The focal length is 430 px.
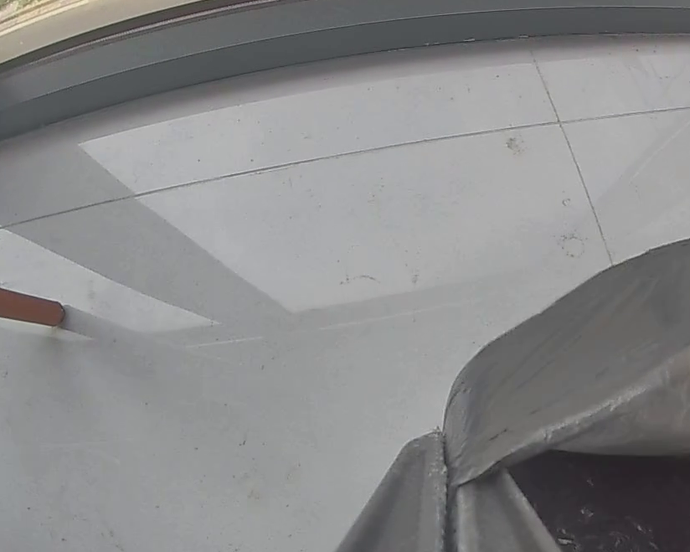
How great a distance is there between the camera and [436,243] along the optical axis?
43.0 centimetres

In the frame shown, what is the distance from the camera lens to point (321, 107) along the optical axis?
0.483 meters

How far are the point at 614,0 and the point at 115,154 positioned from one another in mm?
664

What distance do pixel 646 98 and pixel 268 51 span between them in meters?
0.480

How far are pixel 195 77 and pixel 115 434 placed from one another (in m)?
0.405

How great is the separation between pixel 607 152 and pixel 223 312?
45.9 centimetres

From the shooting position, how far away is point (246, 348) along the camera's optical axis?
0.429m

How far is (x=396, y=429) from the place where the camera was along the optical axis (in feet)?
1.294

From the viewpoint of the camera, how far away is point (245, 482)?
1.307 feet

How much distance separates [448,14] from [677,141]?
0.329 meters

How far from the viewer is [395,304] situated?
421 millimetres

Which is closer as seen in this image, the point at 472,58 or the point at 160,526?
the point at 160,526

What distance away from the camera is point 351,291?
1.409ft

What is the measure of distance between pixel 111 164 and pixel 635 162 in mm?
627

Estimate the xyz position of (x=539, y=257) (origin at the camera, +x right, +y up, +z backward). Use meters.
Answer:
(0.197, 0.016, -0.413)

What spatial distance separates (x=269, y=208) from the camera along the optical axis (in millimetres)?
461

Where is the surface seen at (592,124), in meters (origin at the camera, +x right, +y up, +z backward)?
(0.291, 0.178, -0.440)

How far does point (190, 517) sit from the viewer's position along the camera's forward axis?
1.299 feet

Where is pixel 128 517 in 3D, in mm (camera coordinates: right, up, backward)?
(-223, -242, -402)
